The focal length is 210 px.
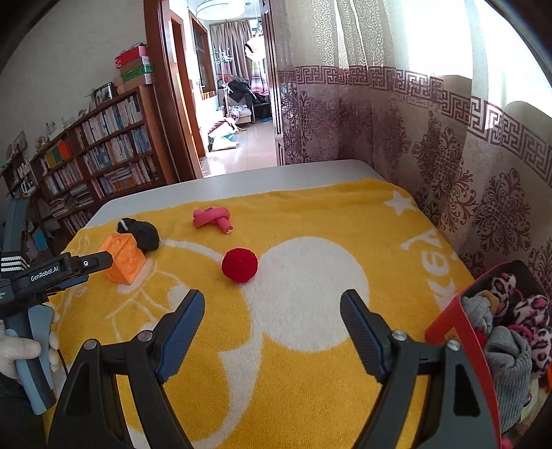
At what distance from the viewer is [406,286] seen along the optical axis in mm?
203

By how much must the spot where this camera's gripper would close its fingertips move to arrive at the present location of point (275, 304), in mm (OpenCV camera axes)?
(3, 36, 85)

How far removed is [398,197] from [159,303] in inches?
16.08

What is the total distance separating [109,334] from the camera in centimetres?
18.6

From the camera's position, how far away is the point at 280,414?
0.411 feet

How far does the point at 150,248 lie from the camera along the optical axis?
11.03 inches

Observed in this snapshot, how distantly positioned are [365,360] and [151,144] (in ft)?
5.327

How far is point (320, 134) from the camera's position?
0.498 meters

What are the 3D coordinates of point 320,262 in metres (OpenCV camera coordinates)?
(0.060, 0.033, 0.251)

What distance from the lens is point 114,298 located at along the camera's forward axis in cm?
23.0

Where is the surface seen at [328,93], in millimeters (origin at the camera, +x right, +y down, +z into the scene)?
(140, -349, 424)

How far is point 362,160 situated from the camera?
1.624 feet

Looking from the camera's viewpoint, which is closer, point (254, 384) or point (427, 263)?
point (254, 384)

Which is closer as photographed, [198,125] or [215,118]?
[198,125]

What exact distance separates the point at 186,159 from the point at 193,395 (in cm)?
173.4

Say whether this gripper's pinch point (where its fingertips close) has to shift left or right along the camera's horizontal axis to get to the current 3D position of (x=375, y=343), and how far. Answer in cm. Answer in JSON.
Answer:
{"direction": "right", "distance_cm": 4.0}

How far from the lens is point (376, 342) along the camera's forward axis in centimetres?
6.9

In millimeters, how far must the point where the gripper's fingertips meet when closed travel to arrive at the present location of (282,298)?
95

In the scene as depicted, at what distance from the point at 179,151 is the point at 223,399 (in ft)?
5.717

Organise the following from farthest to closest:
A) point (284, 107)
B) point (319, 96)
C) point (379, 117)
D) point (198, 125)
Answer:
point (198, 125) > point (284, 107) > point (319, 96) > point (379, 117)

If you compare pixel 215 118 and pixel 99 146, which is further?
pixel 215 118

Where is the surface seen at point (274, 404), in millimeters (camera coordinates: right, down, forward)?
(2, 139, 133)

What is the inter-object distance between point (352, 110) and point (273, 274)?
1.483 feet

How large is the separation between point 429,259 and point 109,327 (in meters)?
0.432

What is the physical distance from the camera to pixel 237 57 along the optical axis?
116.75 inches

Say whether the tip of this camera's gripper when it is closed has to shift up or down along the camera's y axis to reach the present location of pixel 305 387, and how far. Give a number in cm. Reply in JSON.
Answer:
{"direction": "down", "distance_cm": 9.1}

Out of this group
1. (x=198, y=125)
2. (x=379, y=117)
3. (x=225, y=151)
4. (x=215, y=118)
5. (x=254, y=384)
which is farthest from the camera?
(x=215, y=118)
